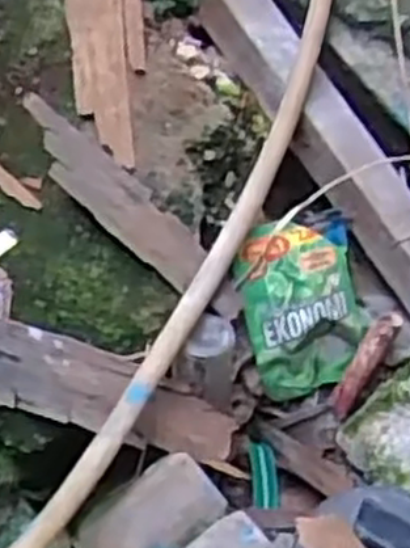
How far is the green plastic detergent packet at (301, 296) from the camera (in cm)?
81.4
